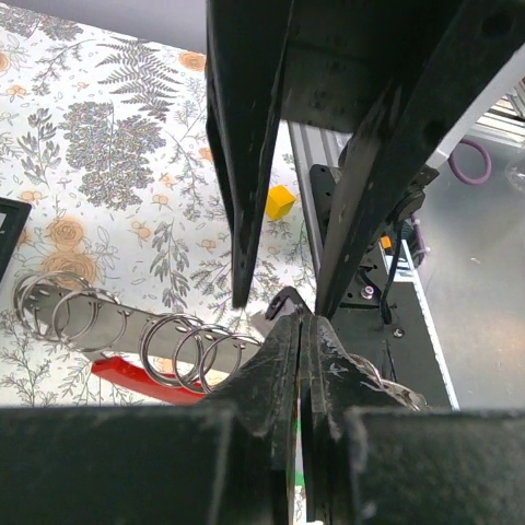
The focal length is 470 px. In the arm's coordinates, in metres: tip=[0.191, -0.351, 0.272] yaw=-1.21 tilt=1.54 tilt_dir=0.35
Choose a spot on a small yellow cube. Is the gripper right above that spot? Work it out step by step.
Small yellow cube: at (280, 201)
Where the gripper would land: (184, 499)
Gap right in the picture ~ 0.051 m
Gap up in the picture ~ 0.297 m
Picture right, in the arm's axes = (cos(yaw), sin(yaw)) = (cos(-1.21), sin(-1.21)) = (0.353, -0.936)
Picture up, in the arm's axes = (-sin(yaw), cos(yaw)) = (0.936, 0.353)
Move = gap right * picture right + gap up * picture up = 0.051 * (0.353, -0.936) + 0.297 * (0.936, 0.353) = (0.296, 0.057) m
Goal = tip + move = (0.191, -0.351) + (0.296, 0.057) = (0.487, -0.294) m
Length of the move = sqrt(0.296**2 + 0.057**2) = 0.301 m
Lined up (within 0.02 m)? 0.301 >= 0.02, so no
